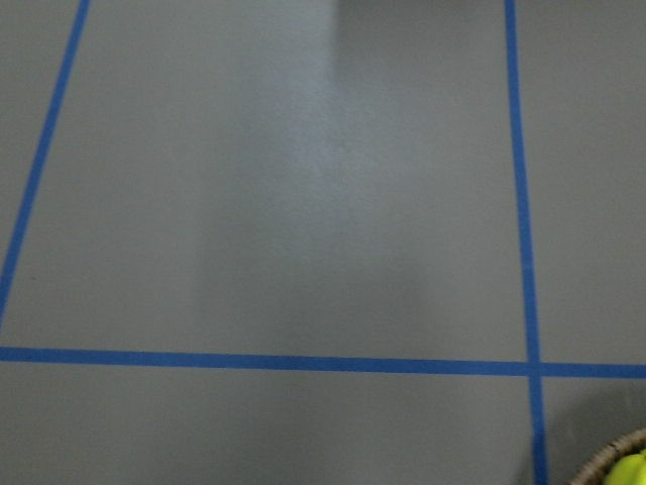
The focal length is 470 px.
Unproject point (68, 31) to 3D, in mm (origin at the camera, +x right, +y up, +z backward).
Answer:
(-231, 189, -420)

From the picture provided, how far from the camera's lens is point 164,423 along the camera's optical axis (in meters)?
0.327

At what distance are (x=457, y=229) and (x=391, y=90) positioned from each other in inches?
5.40

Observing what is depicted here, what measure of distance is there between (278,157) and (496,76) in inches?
8.21

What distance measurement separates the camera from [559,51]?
0.425 m

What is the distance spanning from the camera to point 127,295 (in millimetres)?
353

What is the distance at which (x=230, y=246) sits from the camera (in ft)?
1.200

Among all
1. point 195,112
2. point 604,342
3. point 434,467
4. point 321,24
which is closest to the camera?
point 434,467

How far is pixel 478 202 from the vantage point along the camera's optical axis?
0.381 m

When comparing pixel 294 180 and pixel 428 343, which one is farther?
pixel 294 180

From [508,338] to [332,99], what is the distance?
9.55 inches

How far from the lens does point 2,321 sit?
0.345m

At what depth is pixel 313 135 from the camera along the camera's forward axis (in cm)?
39.5

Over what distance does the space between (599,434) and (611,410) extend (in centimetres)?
2.0

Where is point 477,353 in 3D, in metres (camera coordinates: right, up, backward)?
(0.115, -0.083, -0.346)

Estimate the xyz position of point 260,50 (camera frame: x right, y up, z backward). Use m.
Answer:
(-0.056, 0.171, -0.419)

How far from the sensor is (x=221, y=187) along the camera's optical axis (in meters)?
0.380

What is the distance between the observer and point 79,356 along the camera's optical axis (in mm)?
340

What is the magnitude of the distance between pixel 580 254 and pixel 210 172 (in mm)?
305

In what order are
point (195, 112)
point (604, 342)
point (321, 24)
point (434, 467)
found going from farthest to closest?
point (321, 24)
point (195, 112)
point (604, 342)
point (434, 467)

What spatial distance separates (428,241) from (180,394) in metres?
0.219

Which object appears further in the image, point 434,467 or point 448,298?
point 448,298

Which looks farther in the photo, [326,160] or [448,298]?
[326,160]
